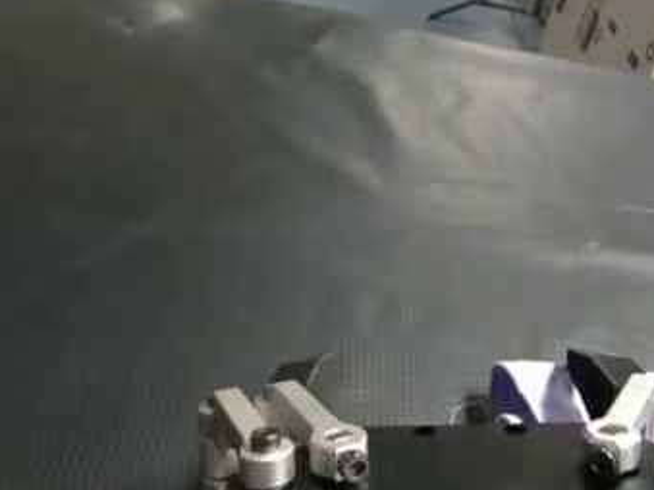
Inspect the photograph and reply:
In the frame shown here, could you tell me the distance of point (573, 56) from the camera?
1.542 metres

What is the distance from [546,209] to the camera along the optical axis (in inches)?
11.90

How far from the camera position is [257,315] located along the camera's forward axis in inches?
9.58

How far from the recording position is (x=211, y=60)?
0.358m

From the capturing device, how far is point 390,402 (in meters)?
0.222

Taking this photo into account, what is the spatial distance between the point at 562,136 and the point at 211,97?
0.638ft

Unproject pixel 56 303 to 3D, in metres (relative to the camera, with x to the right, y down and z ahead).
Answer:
(-0.092, 0.020, 0.239)

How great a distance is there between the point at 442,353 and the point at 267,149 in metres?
0.134

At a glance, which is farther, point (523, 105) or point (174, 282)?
point (523, 105)

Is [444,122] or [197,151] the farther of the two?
[444,122]

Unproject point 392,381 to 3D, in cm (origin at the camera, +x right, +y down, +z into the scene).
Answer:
(2.4, 4.9, 22.8)

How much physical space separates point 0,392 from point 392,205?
164 millimetres

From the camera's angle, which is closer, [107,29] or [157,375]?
[157,375]

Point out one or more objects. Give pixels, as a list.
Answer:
- shirt (529, 392)

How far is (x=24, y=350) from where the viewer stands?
8.88 inches

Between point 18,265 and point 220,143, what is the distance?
0.102 metres

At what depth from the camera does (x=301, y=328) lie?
241 mm

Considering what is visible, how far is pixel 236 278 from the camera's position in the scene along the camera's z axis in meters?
0.254
